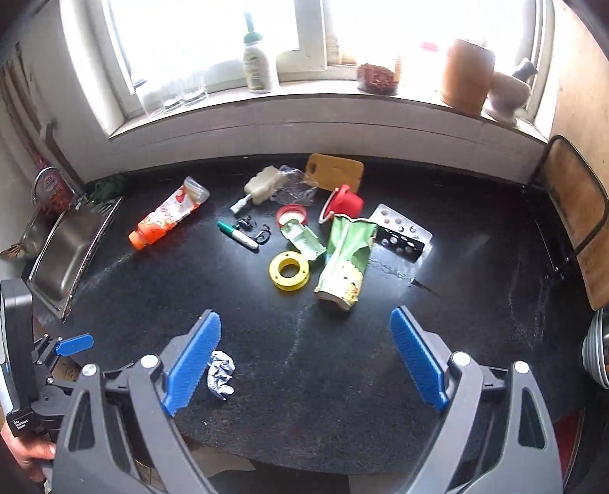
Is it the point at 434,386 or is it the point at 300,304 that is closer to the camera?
the point at 434,386

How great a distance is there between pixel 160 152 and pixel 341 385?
63.1 cm

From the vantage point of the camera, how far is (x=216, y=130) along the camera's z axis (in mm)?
437

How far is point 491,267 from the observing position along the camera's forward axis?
12.71 inches

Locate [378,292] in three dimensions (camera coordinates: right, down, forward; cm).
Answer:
(10.6, 6.5, 32.7)

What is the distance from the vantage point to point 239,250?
0.391 m

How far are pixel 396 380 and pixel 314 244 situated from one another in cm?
23.0

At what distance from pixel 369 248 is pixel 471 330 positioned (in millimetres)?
205

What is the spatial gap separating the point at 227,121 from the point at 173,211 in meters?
0.217

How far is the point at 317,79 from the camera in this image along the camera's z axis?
402 millimetres

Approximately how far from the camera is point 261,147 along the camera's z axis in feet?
1.540

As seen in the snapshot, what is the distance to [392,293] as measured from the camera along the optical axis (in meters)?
0.324

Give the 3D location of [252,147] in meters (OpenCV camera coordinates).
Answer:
(-0.113, -0.213, 0.469)

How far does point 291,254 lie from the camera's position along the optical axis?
355 millimetres

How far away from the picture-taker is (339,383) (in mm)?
261

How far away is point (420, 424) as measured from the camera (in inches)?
8.38

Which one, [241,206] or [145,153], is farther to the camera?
[145,153]

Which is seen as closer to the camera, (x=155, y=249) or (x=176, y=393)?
(x=176, y=393)

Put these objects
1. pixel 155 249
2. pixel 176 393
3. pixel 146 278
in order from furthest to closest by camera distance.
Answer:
pixel 155 249
pixel 146 278
pixel 176 393

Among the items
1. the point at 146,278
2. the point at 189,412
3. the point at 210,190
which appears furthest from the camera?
the point at 210,190

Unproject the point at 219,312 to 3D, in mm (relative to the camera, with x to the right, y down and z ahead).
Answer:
(-127, 98, 331)

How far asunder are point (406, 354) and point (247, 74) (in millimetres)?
484
